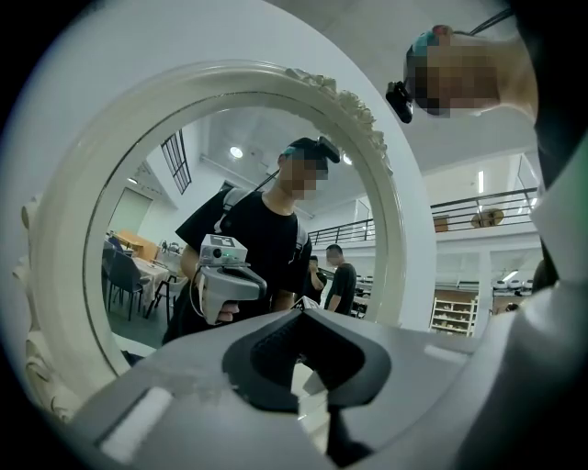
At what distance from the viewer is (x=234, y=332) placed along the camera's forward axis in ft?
0.222

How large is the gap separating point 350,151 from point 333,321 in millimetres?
334

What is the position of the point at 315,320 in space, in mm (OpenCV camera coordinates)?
(13, 57, 88)

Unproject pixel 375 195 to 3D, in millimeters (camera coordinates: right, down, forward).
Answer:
(184, -100, 295)

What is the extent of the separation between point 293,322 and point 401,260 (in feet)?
0.942

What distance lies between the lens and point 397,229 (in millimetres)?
270

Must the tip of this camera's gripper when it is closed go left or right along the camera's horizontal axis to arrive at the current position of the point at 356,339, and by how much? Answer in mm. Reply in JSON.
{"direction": "right", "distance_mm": 23}

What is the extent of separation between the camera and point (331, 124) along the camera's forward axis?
0.773ft

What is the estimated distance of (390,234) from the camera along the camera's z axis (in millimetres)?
280

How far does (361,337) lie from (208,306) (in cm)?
21.9

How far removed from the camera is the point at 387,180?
26.7 centimetres

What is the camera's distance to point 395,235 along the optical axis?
0.895 feet

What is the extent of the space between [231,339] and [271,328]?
0.025 metres

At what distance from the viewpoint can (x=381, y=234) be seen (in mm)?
295

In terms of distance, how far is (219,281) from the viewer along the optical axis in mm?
189

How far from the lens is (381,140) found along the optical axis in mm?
243

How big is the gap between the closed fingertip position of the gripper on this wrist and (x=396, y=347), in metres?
0.074

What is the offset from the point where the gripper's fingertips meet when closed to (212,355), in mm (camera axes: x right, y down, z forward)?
(-45, -2, -65)

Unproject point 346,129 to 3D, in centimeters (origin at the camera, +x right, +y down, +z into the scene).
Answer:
(10.4, -22.7, 23.9)

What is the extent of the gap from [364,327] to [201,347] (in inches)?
3.51

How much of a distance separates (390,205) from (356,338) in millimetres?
309
